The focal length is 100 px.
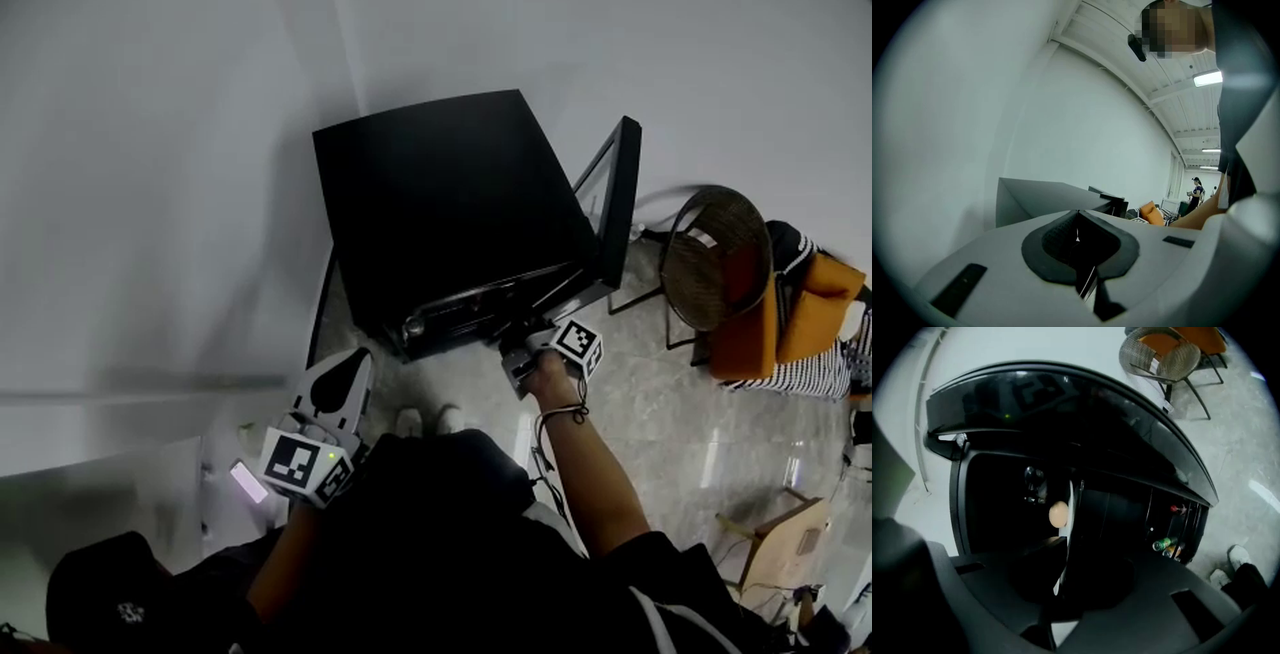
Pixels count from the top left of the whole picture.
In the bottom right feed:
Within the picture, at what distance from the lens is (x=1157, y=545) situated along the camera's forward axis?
1.188 feet

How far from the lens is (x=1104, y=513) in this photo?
0.41 m

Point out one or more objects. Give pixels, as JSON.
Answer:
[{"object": "plate", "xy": [1071, 517]}]
